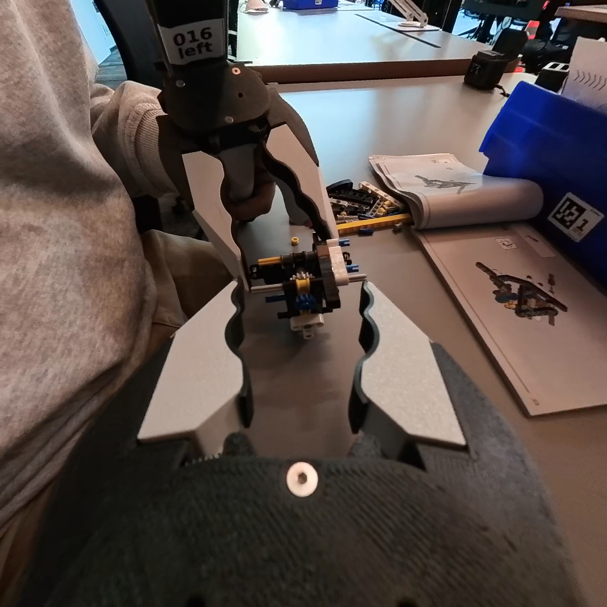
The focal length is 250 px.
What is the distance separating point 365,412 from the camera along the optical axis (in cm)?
7.2

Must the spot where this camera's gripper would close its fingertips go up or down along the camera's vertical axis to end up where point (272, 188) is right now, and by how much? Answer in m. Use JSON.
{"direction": "up", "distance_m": 0.095}

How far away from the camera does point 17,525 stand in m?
0.146

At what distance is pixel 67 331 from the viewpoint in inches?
6.17

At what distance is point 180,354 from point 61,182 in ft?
0.685

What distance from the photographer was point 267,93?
7.17 inches

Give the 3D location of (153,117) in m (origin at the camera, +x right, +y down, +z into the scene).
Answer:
(-0.145, -0.180, 0.247)

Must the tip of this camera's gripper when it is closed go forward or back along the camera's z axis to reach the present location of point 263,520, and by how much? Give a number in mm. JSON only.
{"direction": "back", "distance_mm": 108}

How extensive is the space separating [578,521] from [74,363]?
29.1 cm

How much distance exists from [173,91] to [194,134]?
3.3 cm

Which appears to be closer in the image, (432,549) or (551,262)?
(432,549)

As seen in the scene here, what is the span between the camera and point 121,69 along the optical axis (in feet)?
10.101

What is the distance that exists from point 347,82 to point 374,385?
2.587 ft

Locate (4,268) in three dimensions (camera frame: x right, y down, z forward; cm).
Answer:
(-17.0, -2.0, 14.5)

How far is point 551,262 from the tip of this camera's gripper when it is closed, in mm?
255

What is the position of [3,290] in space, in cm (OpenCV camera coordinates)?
(-16.7, -0.7, 14.1)

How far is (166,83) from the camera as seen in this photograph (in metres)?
0.175

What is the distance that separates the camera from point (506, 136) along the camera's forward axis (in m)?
0.292

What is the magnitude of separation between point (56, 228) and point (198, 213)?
0.105 meters

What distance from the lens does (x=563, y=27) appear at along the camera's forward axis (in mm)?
1746

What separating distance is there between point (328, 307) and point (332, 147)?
357 millimetres

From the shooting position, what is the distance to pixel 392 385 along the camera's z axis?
73mm

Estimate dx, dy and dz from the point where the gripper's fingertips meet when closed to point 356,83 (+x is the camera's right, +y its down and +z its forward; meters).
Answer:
(0.127, -0.516, 0.463)

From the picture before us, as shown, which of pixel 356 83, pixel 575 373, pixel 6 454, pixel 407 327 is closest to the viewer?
pixel 407 327

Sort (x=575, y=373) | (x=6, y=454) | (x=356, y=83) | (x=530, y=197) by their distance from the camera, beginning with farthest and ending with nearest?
1. (x=356, y=83)
2. (x=530, y=197)
3. (x=575, y=373)
4. (x=6, y=454)

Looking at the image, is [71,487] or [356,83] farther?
[356,83]

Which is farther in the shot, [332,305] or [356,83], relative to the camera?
[356,83]
